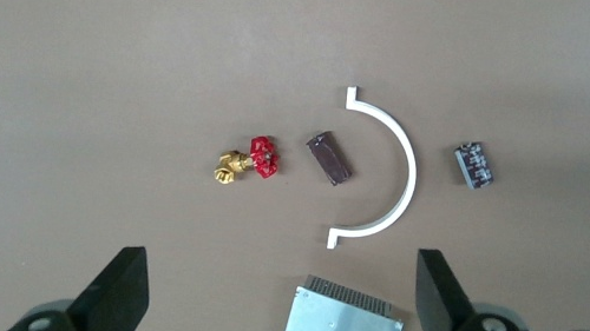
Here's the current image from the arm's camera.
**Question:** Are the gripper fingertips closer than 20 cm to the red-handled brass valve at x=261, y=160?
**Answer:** No

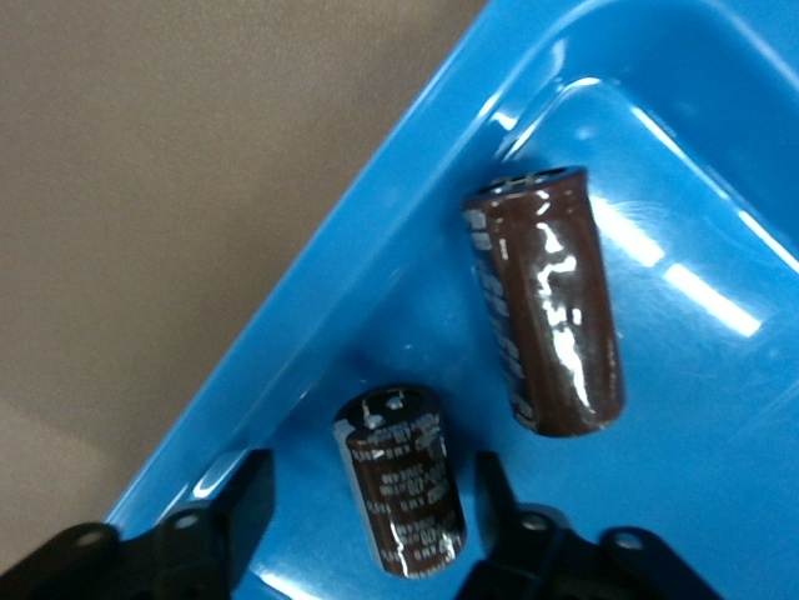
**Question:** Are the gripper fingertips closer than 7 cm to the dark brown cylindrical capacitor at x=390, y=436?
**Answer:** Yes

